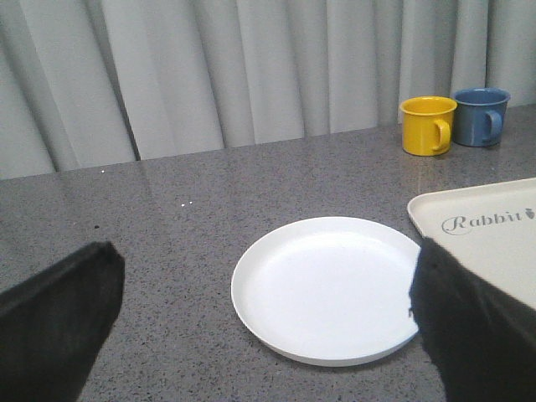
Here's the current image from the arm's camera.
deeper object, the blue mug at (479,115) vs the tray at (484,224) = the blue mug
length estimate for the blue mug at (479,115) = 9 centimeters
